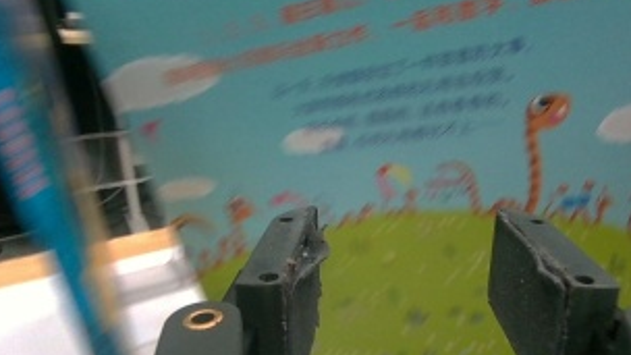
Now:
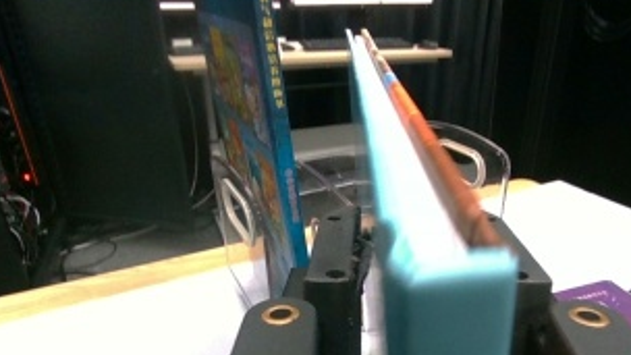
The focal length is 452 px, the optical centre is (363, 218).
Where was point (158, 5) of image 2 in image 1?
out of view
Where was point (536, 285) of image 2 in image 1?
on the gripper
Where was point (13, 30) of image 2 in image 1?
out of view
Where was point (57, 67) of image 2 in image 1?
out of view
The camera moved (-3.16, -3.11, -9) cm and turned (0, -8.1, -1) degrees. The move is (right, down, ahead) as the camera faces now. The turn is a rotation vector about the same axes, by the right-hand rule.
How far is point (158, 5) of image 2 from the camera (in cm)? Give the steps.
In image 1: out of view, so can't triangulate
Depth by eye ~ 141.0 cm
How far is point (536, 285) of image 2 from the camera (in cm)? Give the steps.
In image 1: it moves with the camera, so can't triangulate
Depth by eye ~ 7.6 cm
